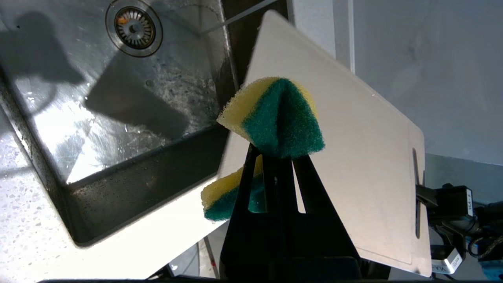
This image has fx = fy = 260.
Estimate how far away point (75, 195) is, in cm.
46.8
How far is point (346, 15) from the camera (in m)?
0.625
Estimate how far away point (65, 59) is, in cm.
45.8
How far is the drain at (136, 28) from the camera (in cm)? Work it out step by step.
Real size ≈ 11.0 cm
Endpoints: (107, 28), (161, 28)
Size in pixels = 161 - 107 = 54 px
Depth = focal length × real size / size in pixels = 260 × 11.0 / 54 = 53.0 cm
